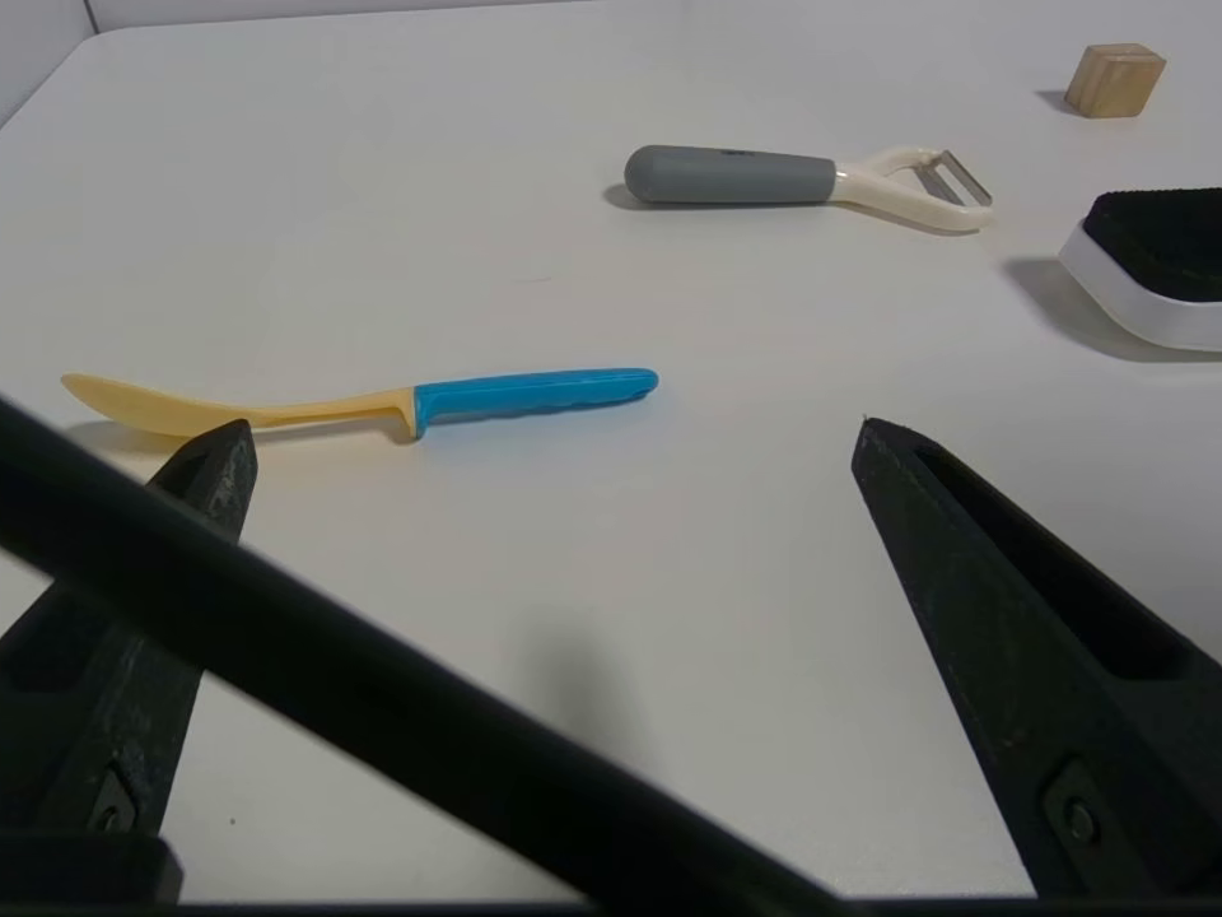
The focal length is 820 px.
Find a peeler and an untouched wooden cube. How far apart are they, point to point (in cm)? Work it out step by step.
Peeler: pixel (674, 173), depth ≈ 33.3 cm
Untouched wooden cube: pixel (1120, 68), depth ≈ 37.2 cm
Difference across the image ≈ 22.4 cm
Depth difference = 37.2 - 33.3 = 3.9 cm
Distance = √(difference across the image² + depth difference²) = √(22.4² + 3.9²) = 22.7 cm
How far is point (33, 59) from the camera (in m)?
0.48
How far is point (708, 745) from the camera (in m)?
0.18
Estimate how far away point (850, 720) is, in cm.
18.2
